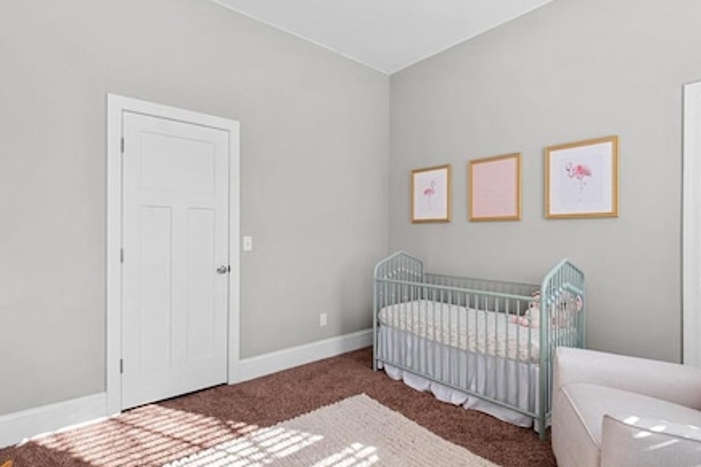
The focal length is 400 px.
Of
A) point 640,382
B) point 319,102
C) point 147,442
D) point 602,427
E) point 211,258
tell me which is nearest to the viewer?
point 602,427

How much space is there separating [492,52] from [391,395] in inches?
106

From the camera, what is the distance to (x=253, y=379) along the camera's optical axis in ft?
9.85

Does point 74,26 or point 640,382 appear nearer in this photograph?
point 640,382

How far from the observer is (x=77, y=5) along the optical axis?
6.97 ft

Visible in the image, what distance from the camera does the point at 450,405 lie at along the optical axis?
8.81 feet

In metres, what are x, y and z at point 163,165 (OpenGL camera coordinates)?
(-1.24, 0.46, -2.50)

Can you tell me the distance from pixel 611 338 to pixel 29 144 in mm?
3599

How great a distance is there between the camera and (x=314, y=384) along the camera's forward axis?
2.93 metres

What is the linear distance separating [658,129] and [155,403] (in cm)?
351

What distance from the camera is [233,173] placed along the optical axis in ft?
9.36

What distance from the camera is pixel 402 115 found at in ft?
12.8

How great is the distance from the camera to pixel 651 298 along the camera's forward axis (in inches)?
98.0

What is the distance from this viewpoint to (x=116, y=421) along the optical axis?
2.30 m

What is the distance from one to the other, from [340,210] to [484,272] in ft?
4.35

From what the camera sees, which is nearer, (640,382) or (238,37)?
(640,382)

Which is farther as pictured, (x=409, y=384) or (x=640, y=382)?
(x=409, y=384)

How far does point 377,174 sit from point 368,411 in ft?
7.26

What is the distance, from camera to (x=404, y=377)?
3.03 meters

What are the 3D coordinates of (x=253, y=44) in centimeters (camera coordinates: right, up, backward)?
(-76, 146, -293)

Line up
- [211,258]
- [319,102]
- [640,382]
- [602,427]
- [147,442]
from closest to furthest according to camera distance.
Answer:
[602,427]
[640,382]
[147,442]
[211,258]
[319,102]

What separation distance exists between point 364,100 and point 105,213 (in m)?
2.49

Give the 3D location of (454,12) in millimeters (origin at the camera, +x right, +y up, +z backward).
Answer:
(756, 1653, -2918)
